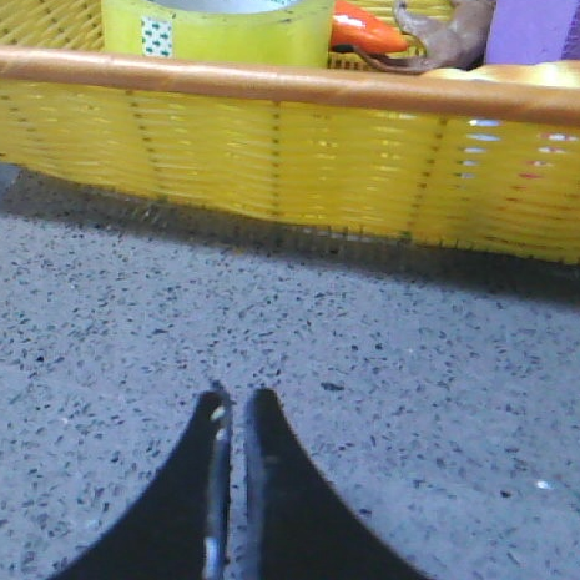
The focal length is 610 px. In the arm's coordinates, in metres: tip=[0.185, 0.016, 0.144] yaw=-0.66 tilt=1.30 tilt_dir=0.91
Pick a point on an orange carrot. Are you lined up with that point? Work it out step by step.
Orange carrot: at (364, 33)
Going straight down, the gripper lands at: (238, 543)
Gap right in the image ≈ 0.078 m
Gap up in the image ≈ 0.271 m
Image right, in the arm's axes = (cos(yaw), sin(yaw)) = (cos(-0.66), sin(-0.66)) = (0.790, -0.613)
Image up, in the arm's axes = (-sin(yaw), cos(yaw)) = (0.613, 0.790)
Move = gap right · image right + gap up · image up = 0.078 · (0.790, -0.613) + 0.271 · (0.613, 0.790) = (0.228, 0.166) m
Target = tip + move = (0.185, 0.016) + (0.228, 0.166) = (0.413, 0.182) m
Length of the move = √(0.228² + 0.166²) = 0.282 m
Lined up (within 0.02 m)? 0.282 ≥ 0.02, so no
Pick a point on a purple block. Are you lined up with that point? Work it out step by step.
Purple block: at (558, 19)
Going straight down, the gripper lands at: (238, 543)
Gap right in the image ≈ 0.152 m
Gap up in the image ≈ 0.210 m
Image right, in the arm's axes = (cos(yaw), sin(yaw)) = (cos(-0.66), sin(-0.66)) = (0.790, -0.613)
Image up, in the arm's axes = (-sin(yaw), cos(yaw)) = (0.613, 0.790)
Move = gap right · image right + gap up · image up = 0.152 · (0.790, -0.613) + 0.210 · (0.613, 0.790) = (0.249, 0.073) m
Target = tip + move = (0.185, 0.016) + (0.249, 0.073) = (0.434, 0.089) m
Length of the move = √(0.249² + 0.073²) = 0.259 m
Lined up (within 0.02 m)? 0.259 ≥ 0.02, so no
